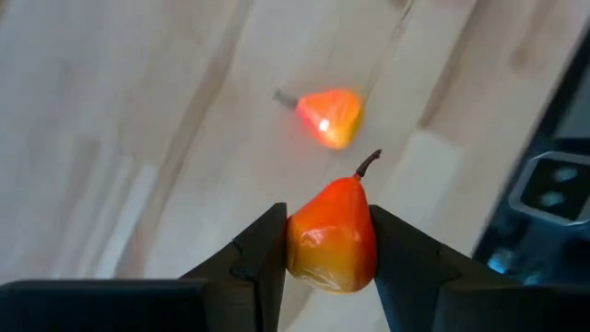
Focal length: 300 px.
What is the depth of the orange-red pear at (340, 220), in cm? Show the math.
True size: about 2.5 cm
Edges: (289, 219), (371, 222)
Size in the image = sqrt((371 - 289)^2 + (222 - 219)^2) = 82 px
Depth = focal length * true size / size in the image = 300 * 2.5 / 82 = 9.1 cm
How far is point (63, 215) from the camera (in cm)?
15.1
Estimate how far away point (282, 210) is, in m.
0.097
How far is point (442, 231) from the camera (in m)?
0.216
